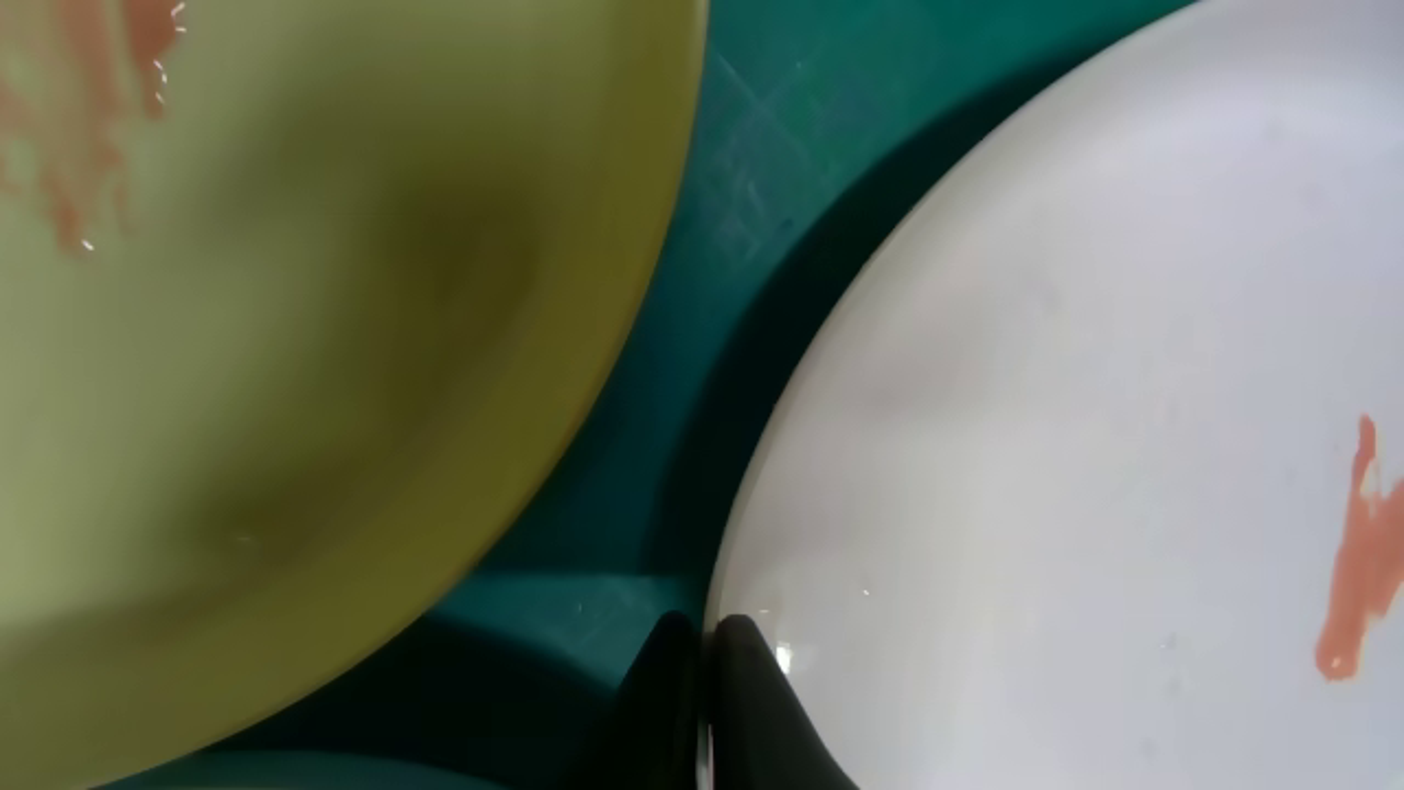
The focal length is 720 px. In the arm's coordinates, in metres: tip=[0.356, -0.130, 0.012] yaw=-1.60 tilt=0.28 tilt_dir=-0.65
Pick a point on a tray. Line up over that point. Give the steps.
Tray: pixel (657, 494)
Spot straight below the gripper: (682, 593)
Gap right in the picture ≈ -0.003 m
Gap up in the picture ≈ 0.016 m
Picture right, in the arm's axes = (cos(yaw), sin(yaw)) = (cos(-1.60), sin(-1.60)) = (-0.029, -1.000)
Picture up, in the arm's axes = (-sin(yaw), cos(yaw)) = (1.000, -0.029)
Move = gap right × picture right + gap up × picture up = -0.003 × (-0.029, -1.000) + 0.016 × (1.000, -0.029) = (0.016, 0.003) m
Target = tip + move = (0.356, -0.130) + (0.016, 0.003) = (0.372, -0.127) m
Length of the move = √(0.016² + 0.003²) = 0.016 m
Lined up before the move (within 0.02 m)? 0.016 < 0.02, so yes
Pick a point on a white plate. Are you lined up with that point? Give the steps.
White plate: pixel (1097, 396)
Spot straight below the gripper: (682, 593)
Gap right in the picture ≈ 0.065 m
Gap up in the picture ≈ 0.030 m
Picture right, in the arm's axes = (cos(yaw), sin(yaw)) = (cos(-1.60), sin(-1.60)) = (-0.029, -1.000)
Picture up, in the arm's axes = (-sin(yaw), cos(yaw)) = (1.000, -0.029)
Move = gap right × picture right + gap up × picture up = 0.065 × (-0.029, -1.000) + 0.030 × (1.000, -0.029) = (0.028, -0.066) m
Target = tip + move = (0.356, -0.130) + (0.028, -0.066) = (0.384, -0.196) m
Length of the move = √(0.028² + (-0.066)²) = 0.072 m
Lined up (within 0.02 m)? 0.072 ≥ 0.02, so no
